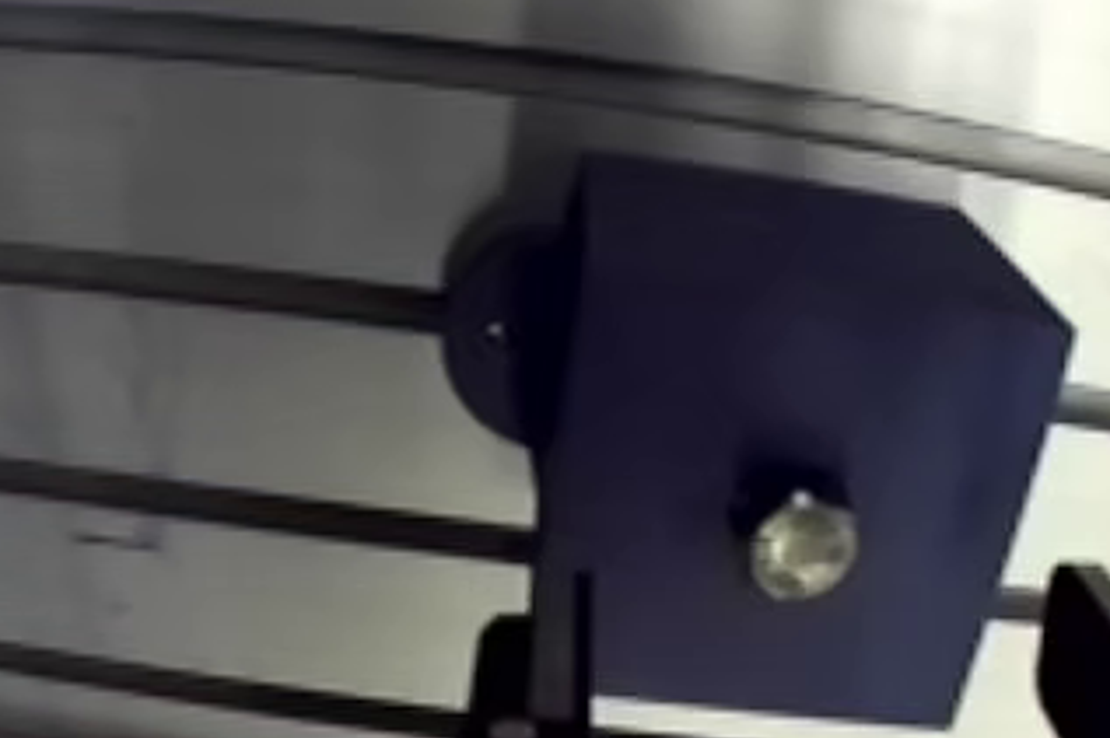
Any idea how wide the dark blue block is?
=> ~75 millimeters.
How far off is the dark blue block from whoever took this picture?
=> ~195 millimeters.
